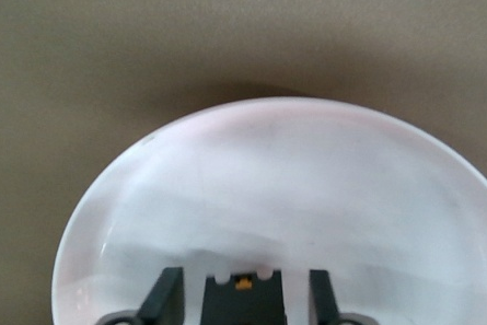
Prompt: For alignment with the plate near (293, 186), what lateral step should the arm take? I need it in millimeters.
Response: 17 millimeters to the right.

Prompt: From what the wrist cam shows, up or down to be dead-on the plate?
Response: Up.

